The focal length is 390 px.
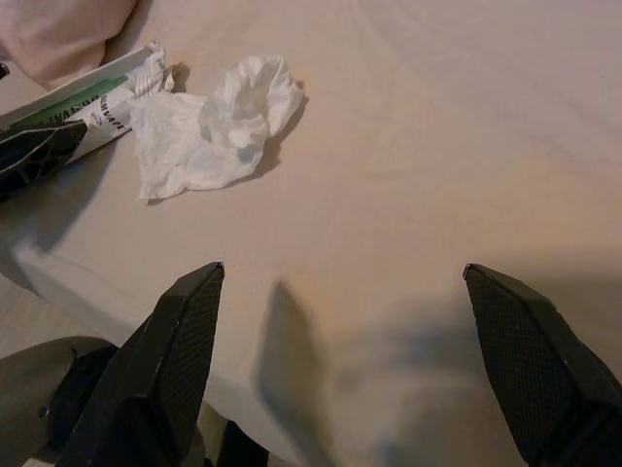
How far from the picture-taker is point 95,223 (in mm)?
189

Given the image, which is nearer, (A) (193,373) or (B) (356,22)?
(A) (193,373)

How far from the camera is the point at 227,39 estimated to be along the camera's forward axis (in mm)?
208

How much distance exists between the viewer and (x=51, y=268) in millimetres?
188

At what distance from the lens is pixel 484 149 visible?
0.136m

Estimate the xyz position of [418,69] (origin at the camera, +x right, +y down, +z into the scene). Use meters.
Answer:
(0.044, -0.066, 0.161)

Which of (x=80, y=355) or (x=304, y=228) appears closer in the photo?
(x=304, y=228)

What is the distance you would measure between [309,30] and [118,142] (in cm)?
11.5

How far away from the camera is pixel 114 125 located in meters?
0.199

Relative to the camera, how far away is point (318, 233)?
14.3 cm

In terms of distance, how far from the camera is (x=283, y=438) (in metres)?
0.126

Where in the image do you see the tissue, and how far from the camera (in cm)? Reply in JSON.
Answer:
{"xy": [214, 122], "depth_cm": 15.0}

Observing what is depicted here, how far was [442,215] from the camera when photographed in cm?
12.9

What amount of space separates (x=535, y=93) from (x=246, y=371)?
139mm

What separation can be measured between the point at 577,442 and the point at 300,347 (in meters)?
0.078

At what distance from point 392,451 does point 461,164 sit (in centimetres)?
9.3

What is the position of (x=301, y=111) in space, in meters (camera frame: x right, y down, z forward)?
(-0.005, -0.051, 0.170)
